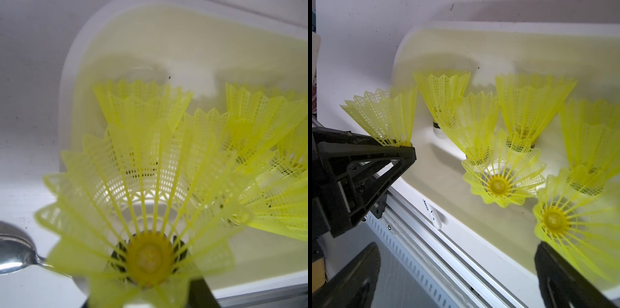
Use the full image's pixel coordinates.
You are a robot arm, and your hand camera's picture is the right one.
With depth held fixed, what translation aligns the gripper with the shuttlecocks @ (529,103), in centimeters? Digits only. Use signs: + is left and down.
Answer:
[-6.3, -5.7]
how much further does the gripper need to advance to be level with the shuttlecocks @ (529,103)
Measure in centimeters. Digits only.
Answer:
8.9
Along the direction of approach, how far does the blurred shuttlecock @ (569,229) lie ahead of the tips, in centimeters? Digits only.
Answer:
3.8
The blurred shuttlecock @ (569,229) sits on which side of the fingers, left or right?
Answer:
right
